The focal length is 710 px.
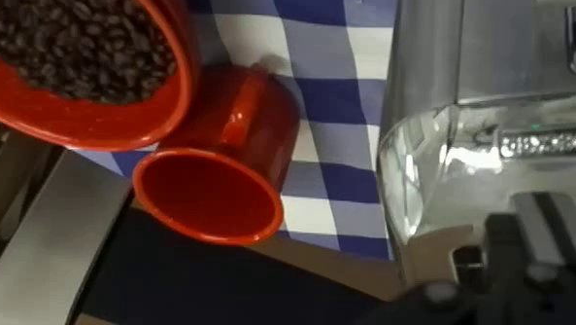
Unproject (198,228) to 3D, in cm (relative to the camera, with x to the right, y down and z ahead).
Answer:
(-5.5, 4.2, 47.2)

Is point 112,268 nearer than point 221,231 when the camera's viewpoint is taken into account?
No

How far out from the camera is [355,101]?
1.514 feet

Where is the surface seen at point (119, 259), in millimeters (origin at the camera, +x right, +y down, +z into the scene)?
(-192, 113, 876)

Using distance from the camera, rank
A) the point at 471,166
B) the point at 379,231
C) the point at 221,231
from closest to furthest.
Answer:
1. the point at 471,166
2. the point at 221,231
3. the point at 379,231

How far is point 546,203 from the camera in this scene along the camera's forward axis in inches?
6.14

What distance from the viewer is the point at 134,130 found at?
1.445ft

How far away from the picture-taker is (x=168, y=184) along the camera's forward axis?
459 mm

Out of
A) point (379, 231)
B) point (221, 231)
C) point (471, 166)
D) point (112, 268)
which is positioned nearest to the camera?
point (471, 166)

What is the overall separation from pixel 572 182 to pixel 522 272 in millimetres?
99

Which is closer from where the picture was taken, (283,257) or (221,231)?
(221,231)

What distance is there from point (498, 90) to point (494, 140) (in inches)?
0.63

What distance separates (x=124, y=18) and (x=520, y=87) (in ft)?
0.834

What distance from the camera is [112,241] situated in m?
0.893

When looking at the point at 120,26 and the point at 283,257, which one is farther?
the point at 283,257

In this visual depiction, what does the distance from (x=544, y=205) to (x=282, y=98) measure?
310mm

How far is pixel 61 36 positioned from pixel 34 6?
21mm

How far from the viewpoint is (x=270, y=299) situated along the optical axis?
892 mm

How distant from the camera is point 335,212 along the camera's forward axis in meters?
0.557

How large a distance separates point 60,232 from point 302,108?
82.4 cm

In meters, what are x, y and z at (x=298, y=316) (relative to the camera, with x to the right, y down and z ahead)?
(0.015, 0.190, 0.889)

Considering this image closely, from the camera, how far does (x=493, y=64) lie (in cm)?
22.6

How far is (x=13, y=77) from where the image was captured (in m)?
0.457
